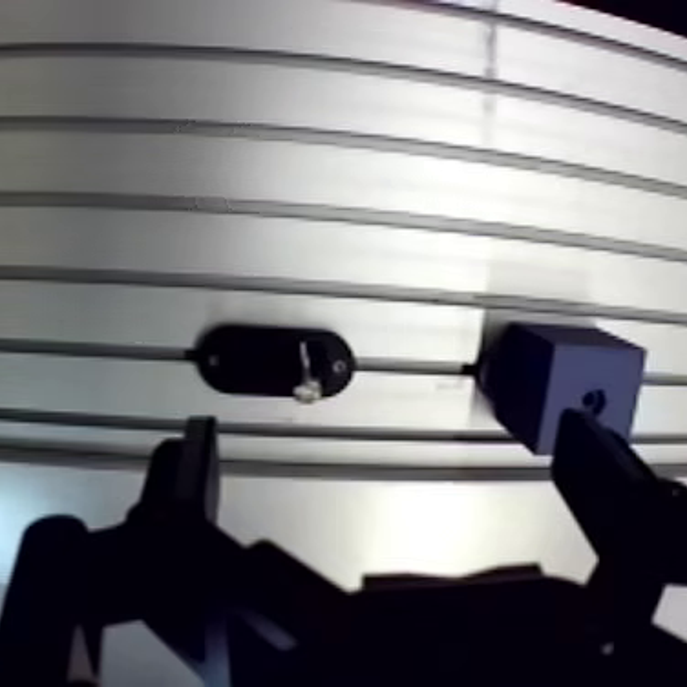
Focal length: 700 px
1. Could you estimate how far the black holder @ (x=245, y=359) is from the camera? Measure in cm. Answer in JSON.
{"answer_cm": 45.7}
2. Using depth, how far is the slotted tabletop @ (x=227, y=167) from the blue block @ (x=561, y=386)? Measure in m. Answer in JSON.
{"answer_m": 0.255}
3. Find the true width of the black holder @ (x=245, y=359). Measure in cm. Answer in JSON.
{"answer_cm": 4.5}
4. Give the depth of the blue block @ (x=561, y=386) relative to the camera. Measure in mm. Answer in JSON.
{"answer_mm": 417}
